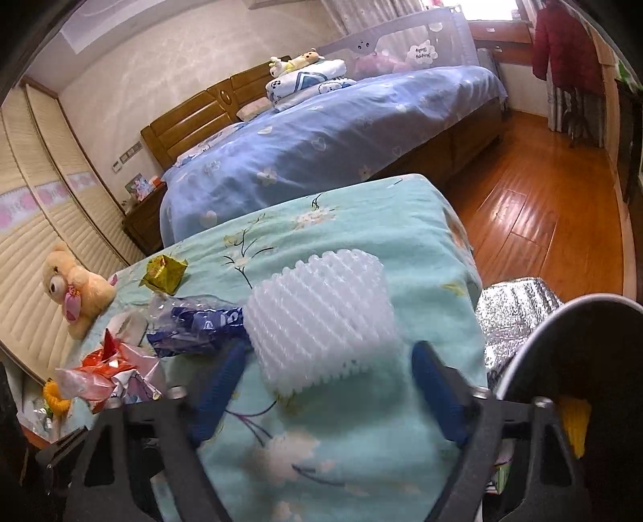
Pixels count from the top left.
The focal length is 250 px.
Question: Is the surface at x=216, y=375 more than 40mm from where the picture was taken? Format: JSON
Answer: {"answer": true}

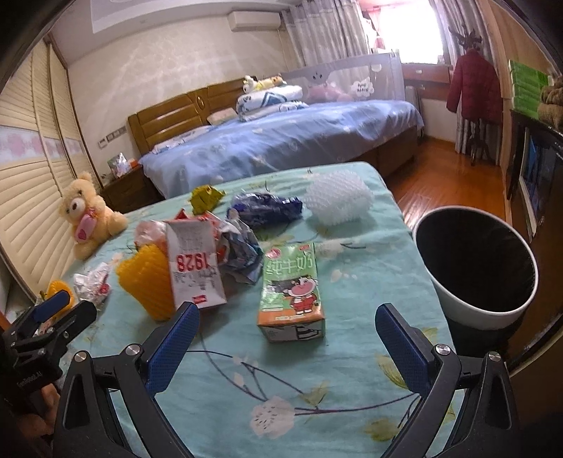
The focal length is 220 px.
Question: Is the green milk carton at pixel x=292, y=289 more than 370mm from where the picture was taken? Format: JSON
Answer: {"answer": false}

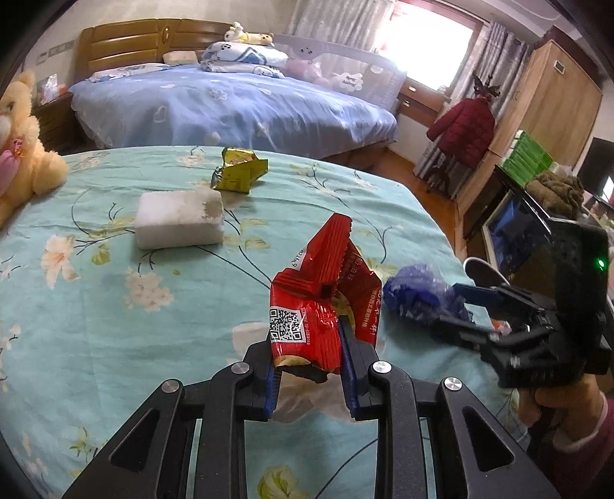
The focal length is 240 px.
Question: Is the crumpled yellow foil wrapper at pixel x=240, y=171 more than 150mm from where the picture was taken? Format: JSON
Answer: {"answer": true}

